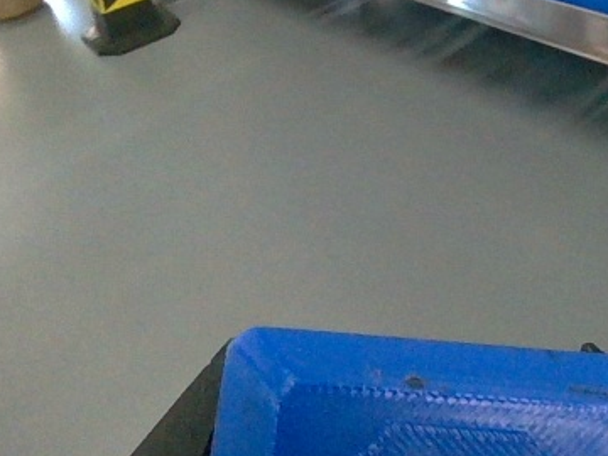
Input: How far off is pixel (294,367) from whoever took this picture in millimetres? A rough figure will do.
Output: ~69 millimeters
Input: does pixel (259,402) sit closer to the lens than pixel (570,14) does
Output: yes
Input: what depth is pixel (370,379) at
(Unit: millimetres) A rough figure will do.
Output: ~67 millimeters
